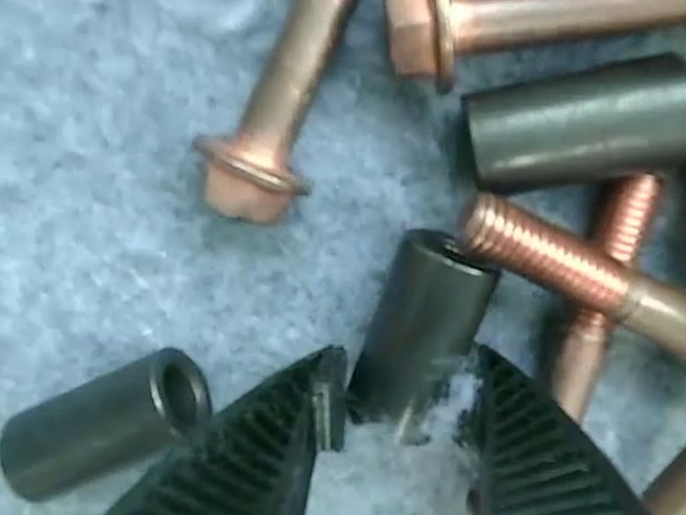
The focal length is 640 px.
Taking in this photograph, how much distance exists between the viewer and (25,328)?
4.96 inches

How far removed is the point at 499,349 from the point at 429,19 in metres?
0.059

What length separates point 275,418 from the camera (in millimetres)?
103

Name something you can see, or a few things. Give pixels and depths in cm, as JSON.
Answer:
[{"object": "dark sleeve", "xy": [420, 321], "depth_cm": 10.2}]

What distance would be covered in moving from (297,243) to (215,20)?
1.54 inches

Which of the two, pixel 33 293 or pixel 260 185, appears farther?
pixel 33 293

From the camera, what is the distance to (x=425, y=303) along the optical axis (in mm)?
101

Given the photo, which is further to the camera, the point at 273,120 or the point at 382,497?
the point at 382,497

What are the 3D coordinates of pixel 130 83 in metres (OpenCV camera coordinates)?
(-0.035, -0.029, 0.111)

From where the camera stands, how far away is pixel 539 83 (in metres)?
0.093

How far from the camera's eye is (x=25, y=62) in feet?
0.367

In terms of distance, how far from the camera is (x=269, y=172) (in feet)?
0.326

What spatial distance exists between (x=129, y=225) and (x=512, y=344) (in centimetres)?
7.2

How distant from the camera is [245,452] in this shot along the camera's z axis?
3.81 inches

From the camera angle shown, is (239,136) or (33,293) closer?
(239,136)

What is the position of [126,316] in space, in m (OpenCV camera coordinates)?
(-0.040, 0.011, 0.123)

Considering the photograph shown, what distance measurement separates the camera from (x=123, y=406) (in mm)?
112

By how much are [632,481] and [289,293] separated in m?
0.074
